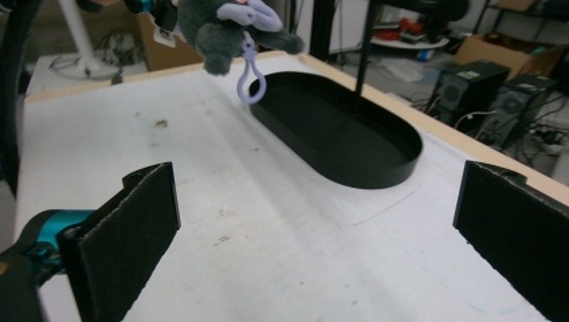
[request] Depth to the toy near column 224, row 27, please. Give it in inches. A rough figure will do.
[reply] I'd say 8 in.
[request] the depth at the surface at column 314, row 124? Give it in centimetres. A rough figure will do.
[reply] The depth is 45 cm.
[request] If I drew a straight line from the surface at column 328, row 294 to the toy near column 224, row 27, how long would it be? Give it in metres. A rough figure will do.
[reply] Best guess: 0.22 m.
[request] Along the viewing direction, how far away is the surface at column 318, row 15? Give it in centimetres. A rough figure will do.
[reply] 131 cm or so.
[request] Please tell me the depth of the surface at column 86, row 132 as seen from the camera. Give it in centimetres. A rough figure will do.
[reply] Depth: 41 cm.
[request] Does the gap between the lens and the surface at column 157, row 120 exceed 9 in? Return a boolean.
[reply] True
